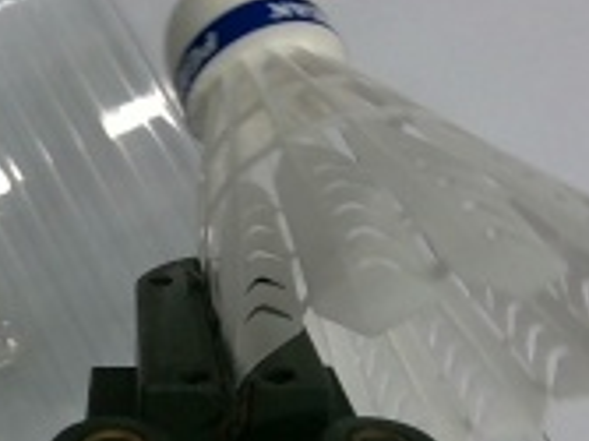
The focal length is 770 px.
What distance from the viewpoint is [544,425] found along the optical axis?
0.229 metres

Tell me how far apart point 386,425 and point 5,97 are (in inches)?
6.48

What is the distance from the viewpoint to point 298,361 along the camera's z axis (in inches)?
3.53

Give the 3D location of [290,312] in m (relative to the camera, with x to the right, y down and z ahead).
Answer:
(-0.001, 0.011, 0.094)

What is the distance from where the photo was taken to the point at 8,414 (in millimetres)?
185

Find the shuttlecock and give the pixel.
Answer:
[368, 209]

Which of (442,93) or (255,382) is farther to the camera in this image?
(442,93)

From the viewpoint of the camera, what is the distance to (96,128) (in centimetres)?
21.3

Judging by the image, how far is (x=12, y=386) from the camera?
0.187 metres

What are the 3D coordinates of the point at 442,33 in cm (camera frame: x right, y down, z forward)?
(4.3, -5.6, 25.4)

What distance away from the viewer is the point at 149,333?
3.67 inches

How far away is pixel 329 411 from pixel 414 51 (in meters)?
0.183

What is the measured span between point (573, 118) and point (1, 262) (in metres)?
0.177

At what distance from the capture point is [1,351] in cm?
18.9

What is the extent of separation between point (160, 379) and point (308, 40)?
61 mm

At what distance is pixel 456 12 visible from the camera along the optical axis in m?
0.258

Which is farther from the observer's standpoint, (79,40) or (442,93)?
(442,93)
